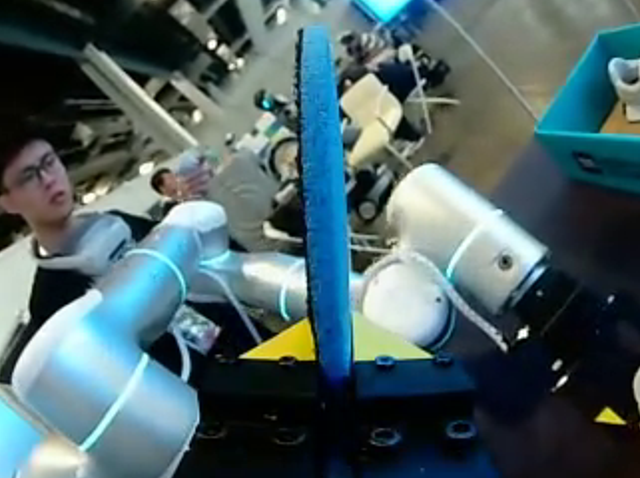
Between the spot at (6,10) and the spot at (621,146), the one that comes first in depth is the spot at (621,146).
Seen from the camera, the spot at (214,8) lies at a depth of 6.31 m.
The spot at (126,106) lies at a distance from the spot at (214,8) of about 2.44 m.
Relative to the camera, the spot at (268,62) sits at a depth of 6.60 m.
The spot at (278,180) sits 3.28 m from the camera.
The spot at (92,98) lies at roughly 5.59 m from the camera.
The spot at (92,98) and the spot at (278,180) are 4.29 m apart.
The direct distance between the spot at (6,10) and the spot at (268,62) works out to 4.37 m.
